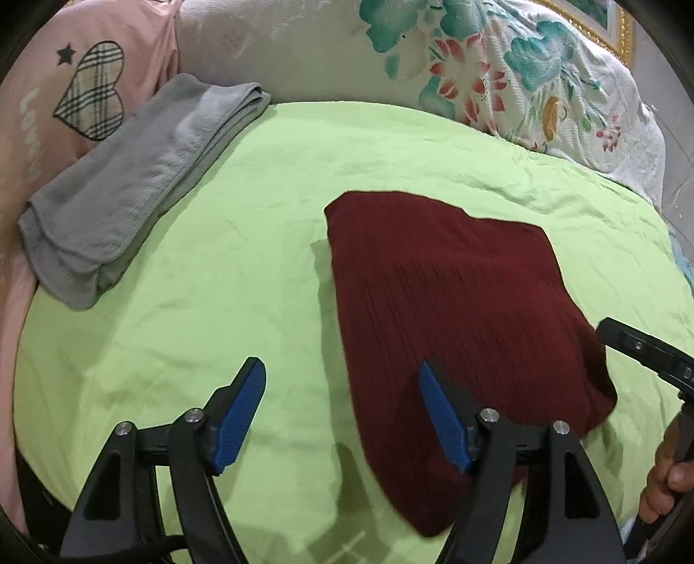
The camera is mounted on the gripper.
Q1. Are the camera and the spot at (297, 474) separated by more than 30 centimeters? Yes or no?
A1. no

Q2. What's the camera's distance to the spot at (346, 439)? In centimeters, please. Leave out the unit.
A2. 16.1

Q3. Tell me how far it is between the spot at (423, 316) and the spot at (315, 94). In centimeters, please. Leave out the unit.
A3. 50.8

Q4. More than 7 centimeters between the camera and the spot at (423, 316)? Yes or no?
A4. yes

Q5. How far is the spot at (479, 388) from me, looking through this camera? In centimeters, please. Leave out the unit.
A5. 11.2

